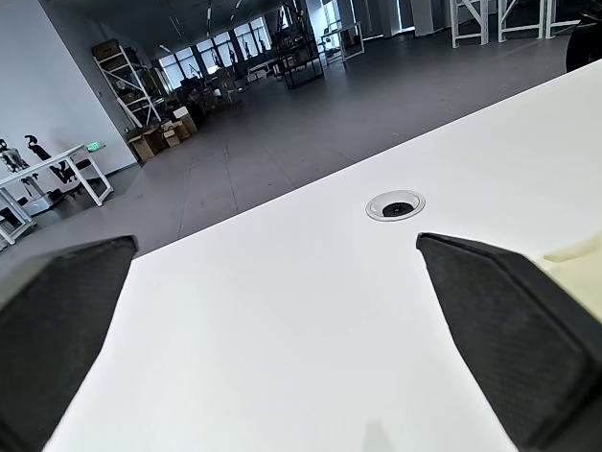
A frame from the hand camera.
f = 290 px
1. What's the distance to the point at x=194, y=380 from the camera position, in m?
Roughly 0.234 m from the viewpoint.
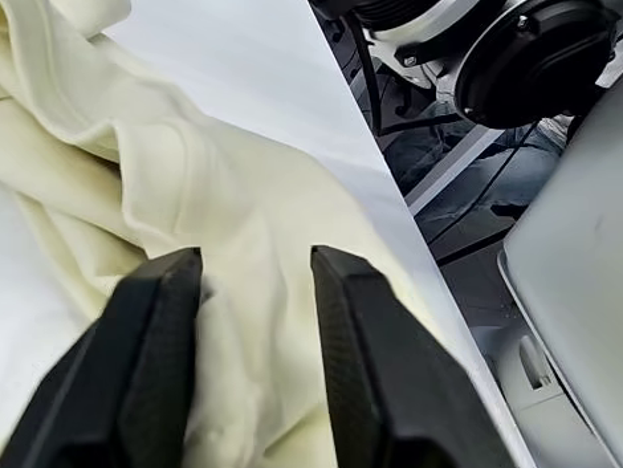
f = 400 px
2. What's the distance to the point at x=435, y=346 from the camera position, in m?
Roughly 0.062 m from the viewpoint.
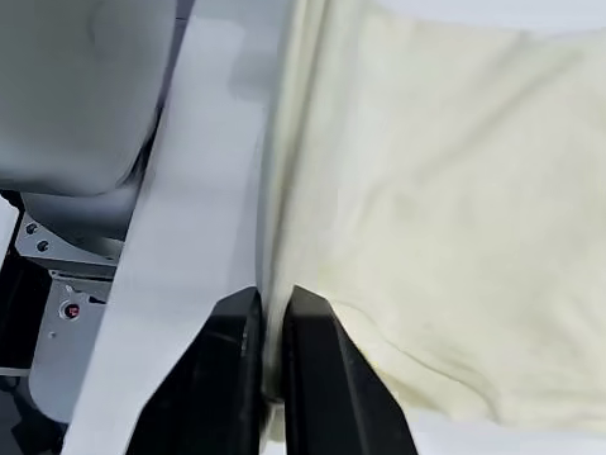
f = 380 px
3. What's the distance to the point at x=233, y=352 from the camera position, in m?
Roughly 0.066 m from the viewpoint.
